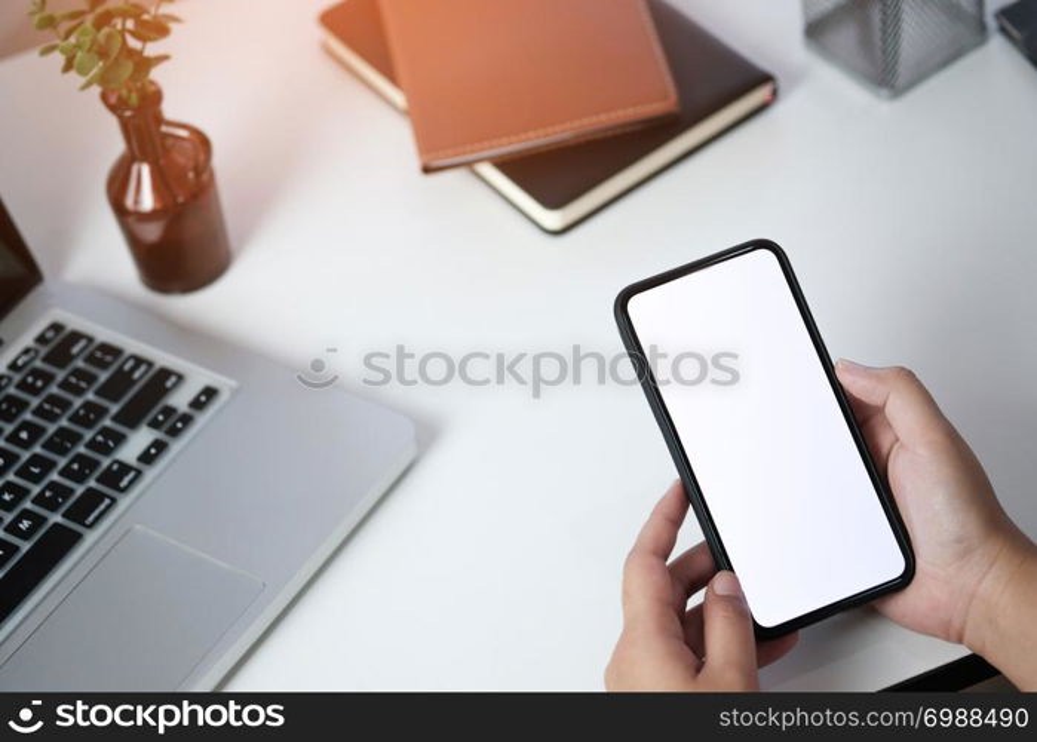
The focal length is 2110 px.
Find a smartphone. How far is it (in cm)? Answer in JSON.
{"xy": [764, 437], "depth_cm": 83.1}
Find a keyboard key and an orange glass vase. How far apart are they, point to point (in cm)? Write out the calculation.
Keyboard key: pixel (147, 398), depth ≈ 89.5 cm
Orange glass vase: pixel (166, 198), depth ≈ 92.0 cm
Gap in the image plane ≈ 8.7 cm
Depth gap = 92.0 - 89.5 = 2.5 cm
Total distance = √(gap in the image plane² + depth gap²) = √(8.7² + 2.5²) = 9.1 cm
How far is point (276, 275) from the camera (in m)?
0.970
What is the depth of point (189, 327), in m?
0.949
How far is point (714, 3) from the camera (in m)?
1.062
